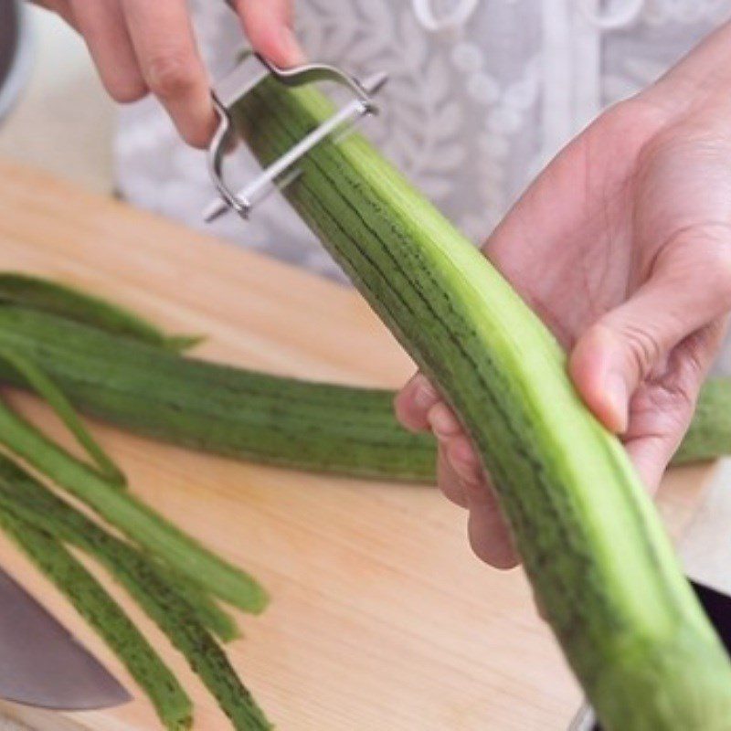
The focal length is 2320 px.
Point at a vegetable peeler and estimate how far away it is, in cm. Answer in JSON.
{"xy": [290, 160], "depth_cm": 68.0}
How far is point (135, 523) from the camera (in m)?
0.73
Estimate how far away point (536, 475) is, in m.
0.53
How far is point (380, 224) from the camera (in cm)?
63.1
